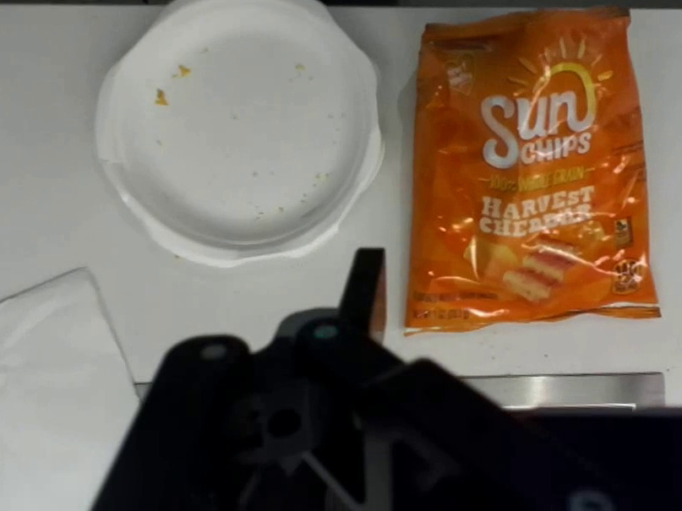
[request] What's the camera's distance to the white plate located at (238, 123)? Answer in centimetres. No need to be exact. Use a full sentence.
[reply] The white plate located at (238, 123) is at a depth of 33 centimetres.
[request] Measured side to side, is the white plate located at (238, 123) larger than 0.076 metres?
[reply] yes
